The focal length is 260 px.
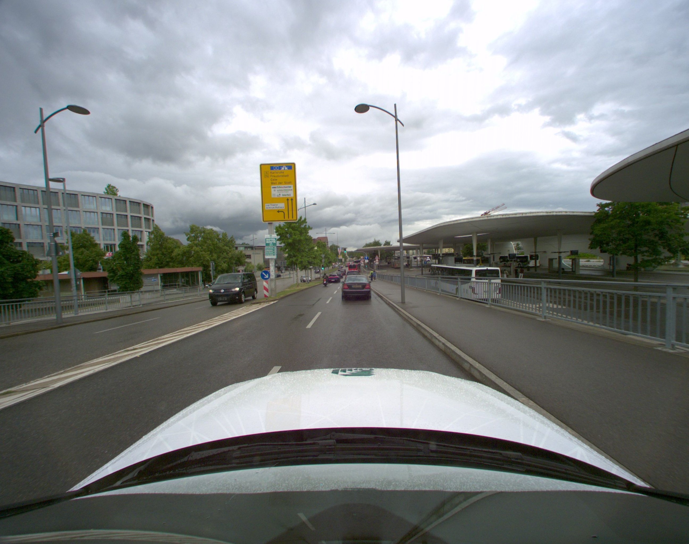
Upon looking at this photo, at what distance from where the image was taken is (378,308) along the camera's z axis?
10792 millimetres

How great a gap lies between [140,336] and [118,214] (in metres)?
76.9

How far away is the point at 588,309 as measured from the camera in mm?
5295

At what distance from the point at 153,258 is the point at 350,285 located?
4598cm

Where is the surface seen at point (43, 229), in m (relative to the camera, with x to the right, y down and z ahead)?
(-63.55, -8.30, 53.49)

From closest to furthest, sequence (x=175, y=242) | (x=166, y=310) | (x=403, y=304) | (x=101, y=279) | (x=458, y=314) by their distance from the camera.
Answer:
(x=458, y=314) → (x=403, y=304) → (x=166, y=310) → (x=101, y=279) → (x=175, y=242)

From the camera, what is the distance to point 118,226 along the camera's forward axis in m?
63.3

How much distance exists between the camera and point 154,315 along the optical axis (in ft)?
39.8

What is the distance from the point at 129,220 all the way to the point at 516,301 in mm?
84399

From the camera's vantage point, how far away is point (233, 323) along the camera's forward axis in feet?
26.5

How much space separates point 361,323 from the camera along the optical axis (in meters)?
7.74

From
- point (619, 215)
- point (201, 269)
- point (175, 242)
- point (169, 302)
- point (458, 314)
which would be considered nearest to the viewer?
point (458, 314)

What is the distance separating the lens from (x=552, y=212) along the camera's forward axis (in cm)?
2258

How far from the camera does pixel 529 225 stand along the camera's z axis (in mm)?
25707

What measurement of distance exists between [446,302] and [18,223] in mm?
80793

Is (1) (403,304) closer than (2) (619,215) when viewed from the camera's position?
Yes

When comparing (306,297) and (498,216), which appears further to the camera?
(498,216)

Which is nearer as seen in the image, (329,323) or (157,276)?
(329,323)

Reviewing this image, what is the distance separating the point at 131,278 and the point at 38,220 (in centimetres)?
6217

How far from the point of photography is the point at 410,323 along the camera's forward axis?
773cm

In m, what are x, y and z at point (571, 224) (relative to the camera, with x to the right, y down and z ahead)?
(23.39, -4.75, 27.11)

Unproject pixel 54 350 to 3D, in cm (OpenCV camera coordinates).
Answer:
(-706, 189, 617)

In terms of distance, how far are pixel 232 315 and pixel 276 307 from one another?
2.27 meters
